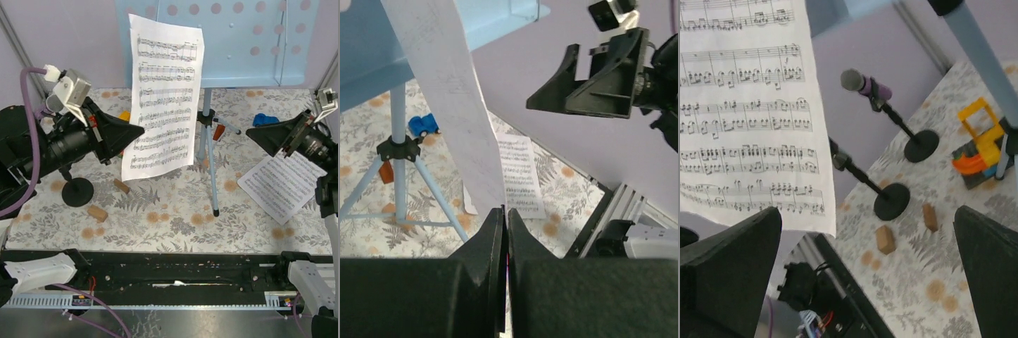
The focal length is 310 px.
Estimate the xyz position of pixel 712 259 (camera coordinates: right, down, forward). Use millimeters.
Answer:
(-37, 25, 86)

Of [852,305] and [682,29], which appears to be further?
[852,305]

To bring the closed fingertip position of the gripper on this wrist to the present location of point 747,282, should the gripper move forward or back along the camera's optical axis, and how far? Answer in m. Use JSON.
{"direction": "back", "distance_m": 0.041}

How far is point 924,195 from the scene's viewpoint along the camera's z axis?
28.44 inches

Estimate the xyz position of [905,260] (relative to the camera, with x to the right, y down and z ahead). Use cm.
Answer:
(12.3, 19.6, 64.7)

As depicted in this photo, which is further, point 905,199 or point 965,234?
point 905,199

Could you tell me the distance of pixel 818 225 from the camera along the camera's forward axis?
0.920 feet

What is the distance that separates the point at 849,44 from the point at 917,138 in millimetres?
340

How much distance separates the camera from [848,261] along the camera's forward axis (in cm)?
77.7

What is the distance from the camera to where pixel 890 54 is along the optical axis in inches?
37.36

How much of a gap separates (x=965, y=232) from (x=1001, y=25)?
77.6 centimetres

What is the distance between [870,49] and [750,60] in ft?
2.46

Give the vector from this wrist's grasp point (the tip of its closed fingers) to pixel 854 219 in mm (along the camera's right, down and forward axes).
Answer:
(9, 123, 717)

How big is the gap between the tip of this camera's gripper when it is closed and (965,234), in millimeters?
47

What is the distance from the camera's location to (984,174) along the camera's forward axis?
61.4cm

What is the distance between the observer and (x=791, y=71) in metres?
0.23

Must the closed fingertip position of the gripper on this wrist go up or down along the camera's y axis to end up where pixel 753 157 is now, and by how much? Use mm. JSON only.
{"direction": "up", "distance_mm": 29}

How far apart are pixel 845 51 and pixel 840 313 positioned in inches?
27.51

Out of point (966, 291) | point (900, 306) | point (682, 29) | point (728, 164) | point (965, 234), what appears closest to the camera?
point (965, 234)

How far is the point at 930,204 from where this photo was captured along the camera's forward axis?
662 mm

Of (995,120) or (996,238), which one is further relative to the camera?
(995,120)

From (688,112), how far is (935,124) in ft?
2.33

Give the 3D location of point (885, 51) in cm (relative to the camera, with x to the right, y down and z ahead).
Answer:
(11.3, -36.5, 93.9)

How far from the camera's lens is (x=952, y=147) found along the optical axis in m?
0.75

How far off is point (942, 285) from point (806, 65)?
1.578 ft

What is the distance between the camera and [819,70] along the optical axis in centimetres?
87.8

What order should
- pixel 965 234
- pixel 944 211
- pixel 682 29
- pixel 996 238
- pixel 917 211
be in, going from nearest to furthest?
pixel 996 238, pixel 965 234, pixel 682 29, pixel 944 211, pixel 917 211
